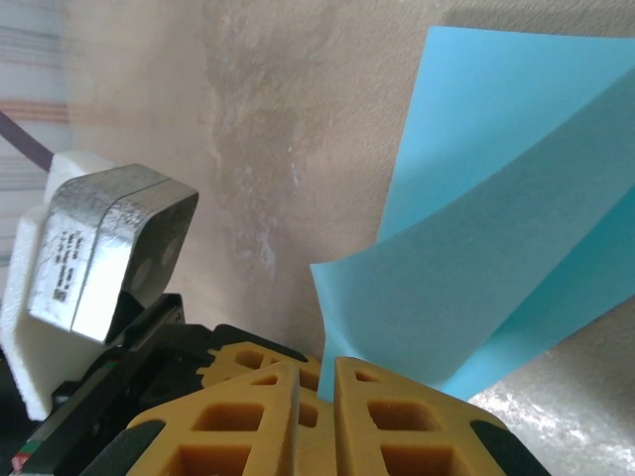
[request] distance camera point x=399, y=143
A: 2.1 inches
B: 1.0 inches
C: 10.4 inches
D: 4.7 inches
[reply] D
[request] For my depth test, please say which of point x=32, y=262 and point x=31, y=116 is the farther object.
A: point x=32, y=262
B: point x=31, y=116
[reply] B
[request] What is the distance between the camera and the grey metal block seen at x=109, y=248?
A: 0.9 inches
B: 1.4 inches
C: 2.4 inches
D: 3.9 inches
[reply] D
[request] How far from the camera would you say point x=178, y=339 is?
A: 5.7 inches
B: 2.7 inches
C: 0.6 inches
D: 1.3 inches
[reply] A
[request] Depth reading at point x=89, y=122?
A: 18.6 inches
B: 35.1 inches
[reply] A
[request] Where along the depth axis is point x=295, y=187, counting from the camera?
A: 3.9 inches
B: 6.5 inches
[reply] B
